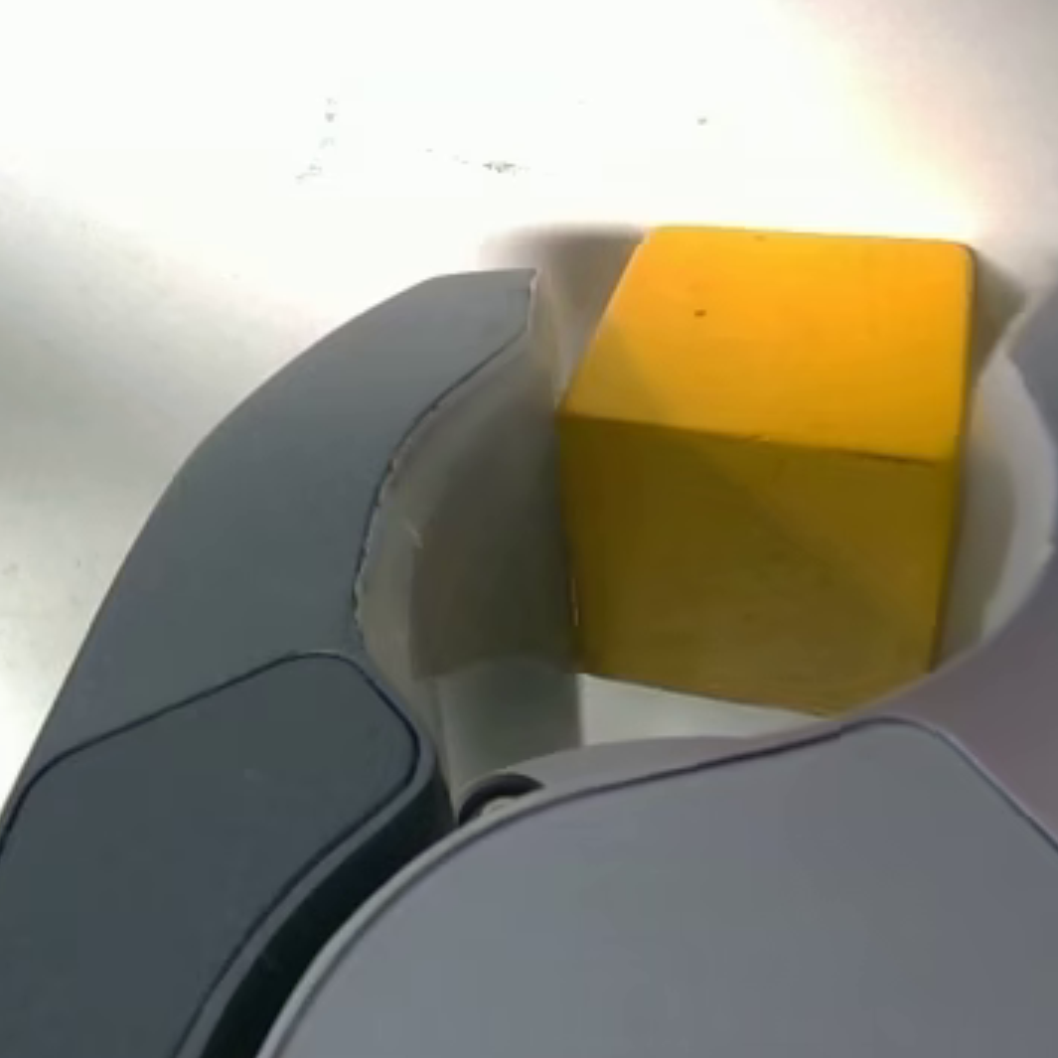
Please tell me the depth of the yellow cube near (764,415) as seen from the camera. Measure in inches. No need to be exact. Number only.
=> 4
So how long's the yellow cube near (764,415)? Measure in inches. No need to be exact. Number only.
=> 2
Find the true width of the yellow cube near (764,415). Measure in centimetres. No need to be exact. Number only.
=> 4
